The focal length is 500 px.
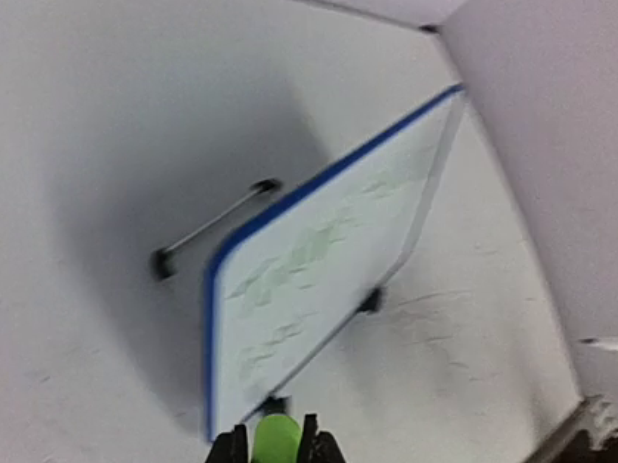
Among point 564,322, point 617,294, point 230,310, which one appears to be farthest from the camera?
point 564,322

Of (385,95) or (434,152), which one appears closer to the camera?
(434,152)

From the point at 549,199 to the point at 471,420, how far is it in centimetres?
39.6

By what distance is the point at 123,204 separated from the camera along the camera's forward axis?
1.384 feet

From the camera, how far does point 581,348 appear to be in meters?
0.75

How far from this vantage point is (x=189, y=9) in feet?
1.88

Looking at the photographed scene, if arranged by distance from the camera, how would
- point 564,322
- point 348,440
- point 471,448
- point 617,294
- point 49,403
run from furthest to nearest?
point 564,322 → point 617,294 → point 471,448 → point 348,440 → point 49,403

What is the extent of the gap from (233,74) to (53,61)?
21.9 cm

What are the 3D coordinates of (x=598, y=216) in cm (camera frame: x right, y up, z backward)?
(46.4, 1.8, -71.6)

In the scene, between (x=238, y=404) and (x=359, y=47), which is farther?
(x=359, y=47)

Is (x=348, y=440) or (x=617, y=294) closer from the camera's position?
(x=348, y=440)

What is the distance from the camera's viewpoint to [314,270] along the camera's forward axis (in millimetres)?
337

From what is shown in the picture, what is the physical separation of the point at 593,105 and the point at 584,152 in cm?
7.7

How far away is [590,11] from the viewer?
67.2 centimetres

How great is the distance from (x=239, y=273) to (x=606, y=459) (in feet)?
1.85

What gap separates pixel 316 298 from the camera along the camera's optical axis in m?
0.38

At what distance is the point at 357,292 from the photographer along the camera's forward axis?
0.47 meters

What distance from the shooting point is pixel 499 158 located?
836 mm

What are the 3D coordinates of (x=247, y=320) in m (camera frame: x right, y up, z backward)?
(-0.035, -0.052, -0.285)

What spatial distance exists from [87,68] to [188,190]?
0.16 m

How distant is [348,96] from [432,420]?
1.480ft

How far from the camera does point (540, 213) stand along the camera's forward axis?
2.588 ft

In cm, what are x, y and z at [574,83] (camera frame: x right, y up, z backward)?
(43.6, 23.3, -71.8)
